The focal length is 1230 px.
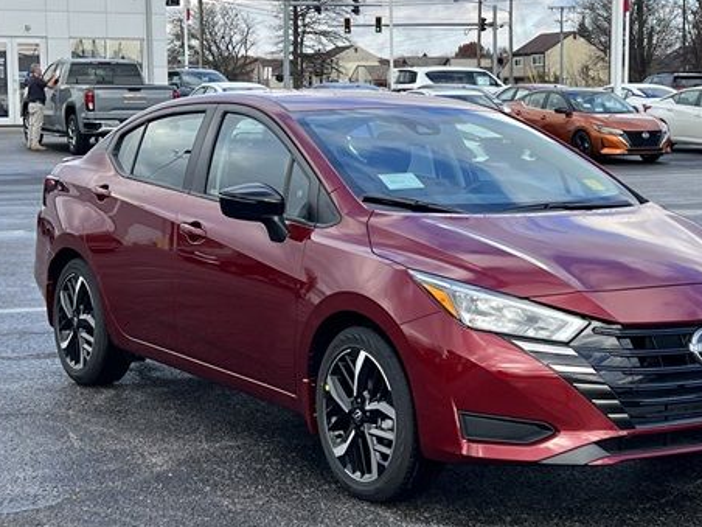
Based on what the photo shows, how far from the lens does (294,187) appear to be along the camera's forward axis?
5264 mm

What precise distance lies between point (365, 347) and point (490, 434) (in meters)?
0.62

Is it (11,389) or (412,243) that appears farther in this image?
(11,389)

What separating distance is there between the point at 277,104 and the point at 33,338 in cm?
303

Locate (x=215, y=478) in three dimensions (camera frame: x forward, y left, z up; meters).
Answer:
(5.07, 0.56, -0.88)

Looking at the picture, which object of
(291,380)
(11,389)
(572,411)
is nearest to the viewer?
(572,411)

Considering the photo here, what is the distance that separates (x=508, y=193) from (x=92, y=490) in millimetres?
2131

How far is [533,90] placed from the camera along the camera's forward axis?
27.7 meters

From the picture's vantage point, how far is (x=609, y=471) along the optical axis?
202 inches

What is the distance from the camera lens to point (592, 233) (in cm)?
474

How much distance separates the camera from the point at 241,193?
16.5 ft

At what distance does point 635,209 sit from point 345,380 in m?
1.58

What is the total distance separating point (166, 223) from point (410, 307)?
1.87 meters

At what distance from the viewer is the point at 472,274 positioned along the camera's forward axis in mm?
4349

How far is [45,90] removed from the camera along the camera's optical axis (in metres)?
27.7

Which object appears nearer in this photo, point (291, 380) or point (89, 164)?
point (291, 380)

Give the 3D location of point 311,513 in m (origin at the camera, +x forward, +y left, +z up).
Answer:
(4.61, 0.15, -0.94)

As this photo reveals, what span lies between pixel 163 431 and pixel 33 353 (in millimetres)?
1938

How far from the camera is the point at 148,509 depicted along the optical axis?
4.70m

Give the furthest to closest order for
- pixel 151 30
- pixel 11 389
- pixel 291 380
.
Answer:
pixel 151 30, pixel 11 389, pixel 291 380

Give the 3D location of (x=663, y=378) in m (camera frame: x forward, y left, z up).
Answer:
(4.20, -1.08, -0.40)

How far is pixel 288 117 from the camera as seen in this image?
5.52 metres

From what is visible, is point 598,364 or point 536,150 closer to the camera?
point 598,364
